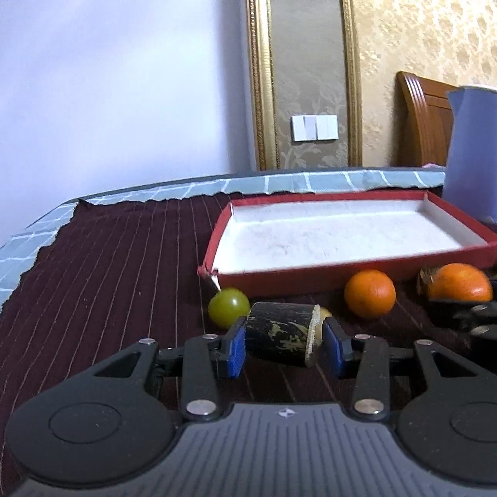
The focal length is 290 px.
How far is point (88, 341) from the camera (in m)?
0.205
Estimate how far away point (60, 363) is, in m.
0.176
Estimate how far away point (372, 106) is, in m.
1.012
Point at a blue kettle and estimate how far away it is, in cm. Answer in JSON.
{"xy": [488, 153], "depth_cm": 35.6}
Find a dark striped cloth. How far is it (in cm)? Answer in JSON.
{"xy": [117, 268], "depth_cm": 31.9}
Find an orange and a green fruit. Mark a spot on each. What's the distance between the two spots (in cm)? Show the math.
Orange: at (370, 293), depth: about 21.6 cm
Green fruit: at (228, 307), depth: about 21.3 cm
Gap across the image: about 10.9 cm
Depth gap = 21.6 - 21.3 = 0.3 cm
Distance = sqrt(gap across the image^2 + depth gap^2) = sqrt(10.9^2 + 0.3^2) = 10.9 cm
